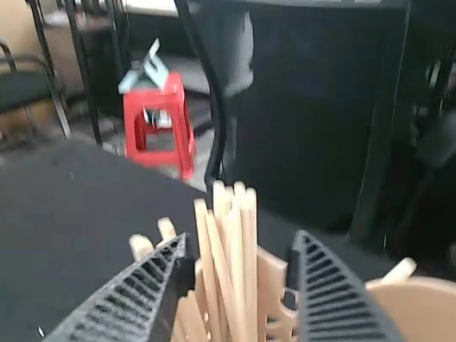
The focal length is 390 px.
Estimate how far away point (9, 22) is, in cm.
182.1
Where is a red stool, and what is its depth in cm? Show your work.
Pixel: (168, 98)
Opposite edges: (125, 129), (189, 125)
Apparent span = √((189 − 125)² + (129 − 125)²) = 64 px
True span ≈ 23.6 cm
Distance = focal length × true span / apparent span = 390 × 23.6 / 64 = 143.8 cm
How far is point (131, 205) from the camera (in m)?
0.481
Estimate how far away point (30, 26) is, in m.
1.886
